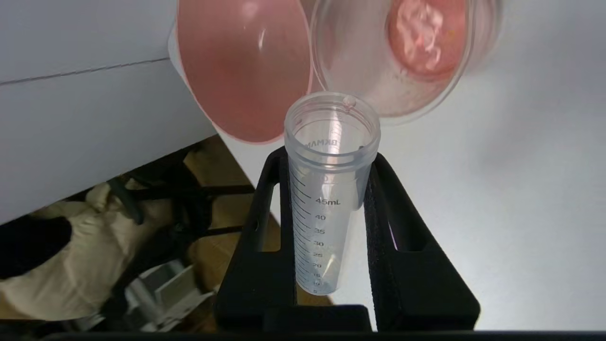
Can you tell me which is farther away, the spot at pixel (236,198) or the spot at pixel (320,42)? Answer in a sentence. In this photo, of the spot at pixel (236,198) and the spot at pixel (320,42), the more distant one is the spot at pixel (236,198).
Check: the spot at pixel (335,31) nearer than 600 mm to camera? (yes/no) Yes.
Checking: how far is the spot at pixel (51,72) from my camera right now? Answer in a sentence. Judging by eye, the spot at pixel (51,72) is 324 mm from the camera.
